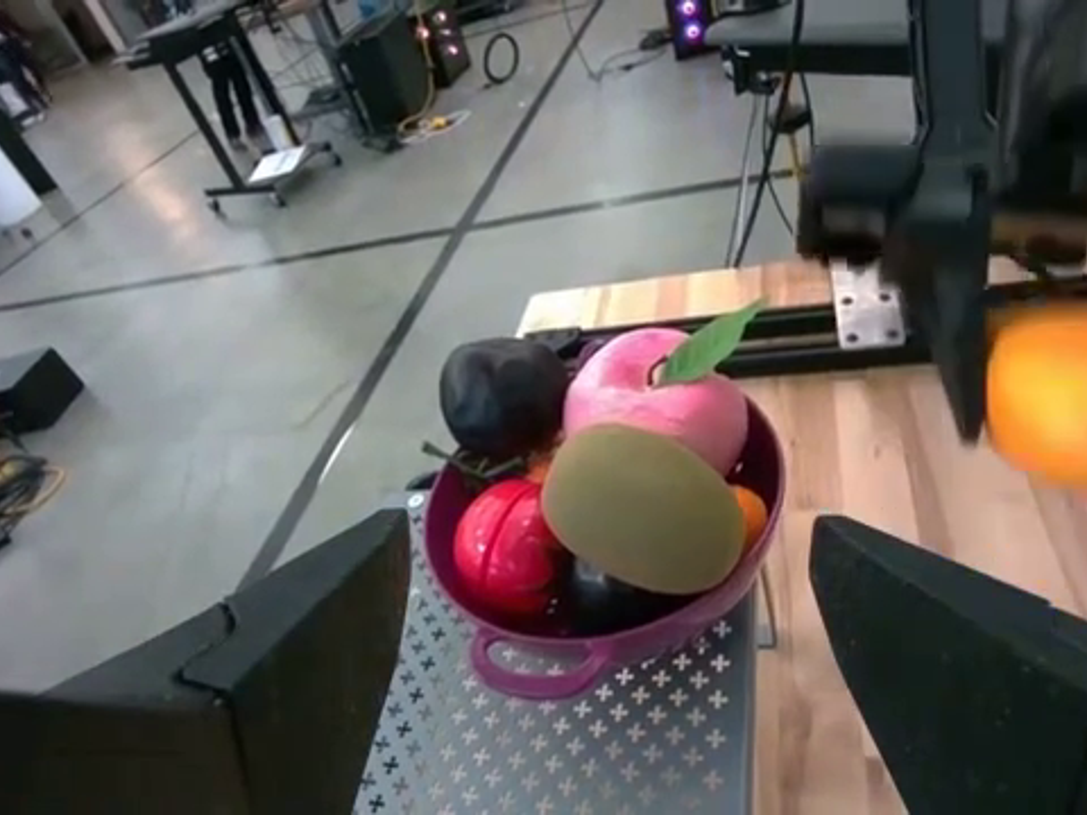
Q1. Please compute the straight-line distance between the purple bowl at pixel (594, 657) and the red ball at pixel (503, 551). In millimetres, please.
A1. 62 millimetres

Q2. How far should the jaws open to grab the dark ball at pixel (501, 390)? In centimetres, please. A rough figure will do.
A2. 5 centimetres

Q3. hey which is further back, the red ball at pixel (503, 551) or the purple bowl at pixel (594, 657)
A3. the red ball

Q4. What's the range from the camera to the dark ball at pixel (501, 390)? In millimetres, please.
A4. 304 millimetres

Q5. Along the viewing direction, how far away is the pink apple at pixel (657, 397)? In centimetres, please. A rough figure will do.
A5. 28 centimetres

